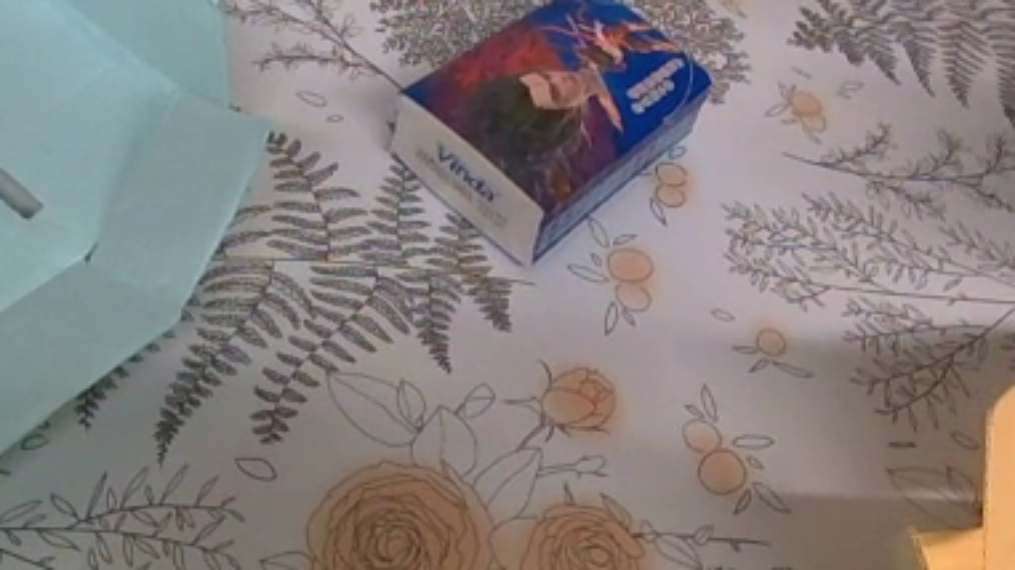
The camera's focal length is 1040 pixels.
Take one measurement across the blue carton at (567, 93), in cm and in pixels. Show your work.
True size ≈ 7.7 cm
Opposite edges: (443, 197), (650, 25)
Apparent size = √((650 − 443)² + (197 − 25)²) = 269 px
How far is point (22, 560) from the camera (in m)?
0.207
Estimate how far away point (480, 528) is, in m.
0.232
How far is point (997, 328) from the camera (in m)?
0.301
